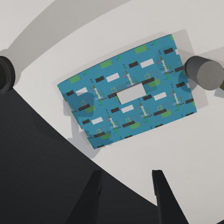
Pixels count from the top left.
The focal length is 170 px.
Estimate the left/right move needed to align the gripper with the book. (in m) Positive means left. 0.014
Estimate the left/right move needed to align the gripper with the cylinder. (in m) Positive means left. -0.118
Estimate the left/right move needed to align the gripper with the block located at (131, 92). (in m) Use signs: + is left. -0.004
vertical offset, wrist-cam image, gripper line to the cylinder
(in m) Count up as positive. 0.050
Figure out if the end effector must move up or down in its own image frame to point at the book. up
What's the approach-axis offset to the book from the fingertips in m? 0.216
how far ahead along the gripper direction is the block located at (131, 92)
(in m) 0.204
